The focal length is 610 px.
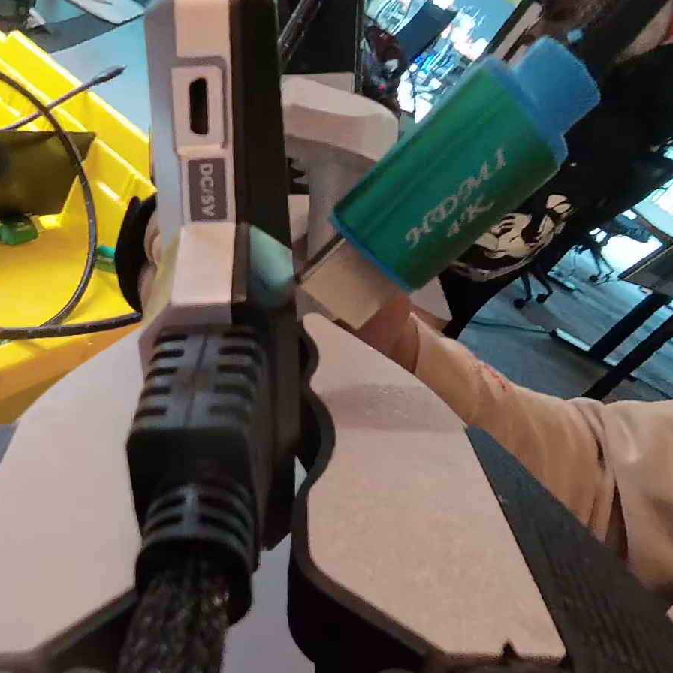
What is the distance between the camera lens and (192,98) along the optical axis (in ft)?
0.267

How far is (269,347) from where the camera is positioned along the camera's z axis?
85 millimetres

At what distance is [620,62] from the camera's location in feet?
3.361

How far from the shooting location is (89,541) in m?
0.070

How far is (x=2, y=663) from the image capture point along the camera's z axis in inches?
2.19

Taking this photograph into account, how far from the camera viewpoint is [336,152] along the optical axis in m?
0.146

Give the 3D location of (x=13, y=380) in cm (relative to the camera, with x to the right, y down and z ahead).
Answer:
(-16.6, 2.3, 28.3)

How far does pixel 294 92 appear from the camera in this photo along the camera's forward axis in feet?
0.444

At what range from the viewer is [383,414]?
0.099 meters

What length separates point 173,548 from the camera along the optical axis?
0.061 meters
